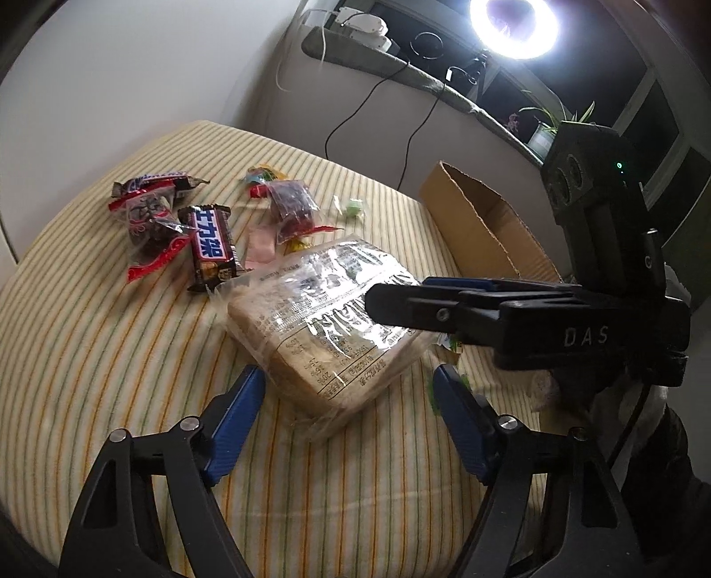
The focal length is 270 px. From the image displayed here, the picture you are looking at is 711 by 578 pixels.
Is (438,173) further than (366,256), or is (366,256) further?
(438,173)

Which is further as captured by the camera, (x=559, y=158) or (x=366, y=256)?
(x=366, y=256)

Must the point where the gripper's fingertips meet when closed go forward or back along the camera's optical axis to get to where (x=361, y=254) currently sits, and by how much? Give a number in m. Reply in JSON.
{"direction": "forward", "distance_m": 0.047}

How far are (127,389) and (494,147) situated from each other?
31.07 inches

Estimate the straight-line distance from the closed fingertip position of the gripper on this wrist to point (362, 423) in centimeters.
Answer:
4.1

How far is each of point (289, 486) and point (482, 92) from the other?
1564 millimetres

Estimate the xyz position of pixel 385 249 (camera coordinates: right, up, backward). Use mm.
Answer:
(34, 45, -261)

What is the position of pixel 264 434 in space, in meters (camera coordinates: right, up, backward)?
(-0.043, -0.068, -0.118)

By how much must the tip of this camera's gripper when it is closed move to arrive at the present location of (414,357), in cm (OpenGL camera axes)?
(4.0, -0.3, -3.3)

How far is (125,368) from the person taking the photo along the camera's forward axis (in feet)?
0.332

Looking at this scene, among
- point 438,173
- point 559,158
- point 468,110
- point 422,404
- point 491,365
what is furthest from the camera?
point 468,110

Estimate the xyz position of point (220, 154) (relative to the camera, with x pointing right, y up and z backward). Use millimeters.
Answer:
(-143, 156, -247)

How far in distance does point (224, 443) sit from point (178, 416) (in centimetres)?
5.6

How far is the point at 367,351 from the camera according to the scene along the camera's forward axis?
0.433 feet

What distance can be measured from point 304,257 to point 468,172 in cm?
64.5

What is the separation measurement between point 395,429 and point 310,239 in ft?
0.525

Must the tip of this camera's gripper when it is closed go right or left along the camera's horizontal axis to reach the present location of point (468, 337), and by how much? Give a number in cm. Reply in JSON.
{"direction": "right", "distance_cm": 3.9}

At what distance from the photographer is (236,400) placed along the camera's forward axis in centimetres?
8.4

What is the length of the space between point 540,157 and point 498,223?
0.430 meters

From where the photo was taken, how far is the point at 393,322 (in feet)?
0.366

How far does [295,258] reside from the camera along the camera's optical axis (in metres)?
0.158

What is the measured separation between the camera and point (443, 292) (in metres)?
0.097

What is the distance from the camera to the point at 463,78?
0.520 meters

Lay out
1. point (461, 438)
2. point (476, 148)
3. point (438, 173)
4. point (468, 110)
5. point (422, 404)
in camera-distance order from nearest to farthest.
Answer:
point (461, 438), point (422, 404), point (438, 173), point (468, 110), point (476, 148)

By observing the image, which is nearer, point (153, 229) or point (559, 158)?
point (559, 158)

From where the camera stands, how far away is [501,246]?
0.242m

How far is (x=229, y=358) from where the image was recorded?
0.441 feet
